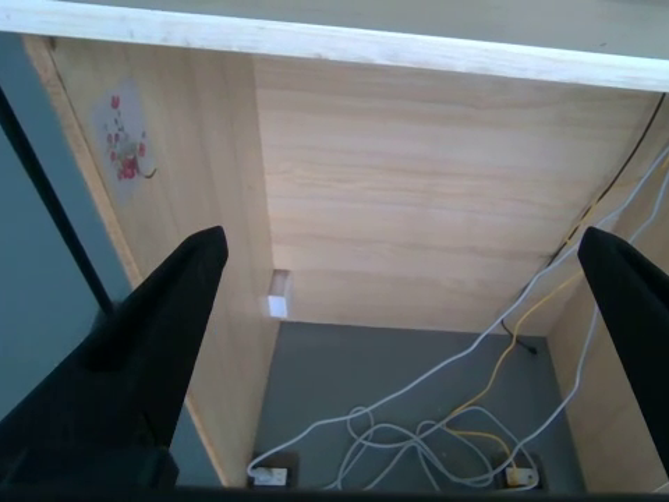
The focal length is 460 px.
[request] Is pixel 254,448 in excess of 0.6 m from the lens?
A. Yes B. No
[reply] A
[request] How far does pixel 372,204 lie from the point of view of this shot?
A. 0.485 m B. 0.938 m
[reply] B
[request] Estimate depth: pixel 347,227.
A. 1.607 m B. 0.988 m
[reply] B
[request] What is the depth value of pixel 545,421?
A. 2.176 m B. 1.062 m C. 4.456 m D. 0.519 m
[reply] B
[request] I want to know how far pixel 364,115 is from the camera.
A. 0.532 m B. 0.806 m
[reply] B
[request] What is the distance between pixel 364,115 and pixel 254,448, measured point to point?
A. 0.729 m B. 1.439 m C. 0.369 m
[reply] A
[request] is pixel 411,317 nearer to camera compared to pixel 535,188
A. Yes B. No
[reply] B
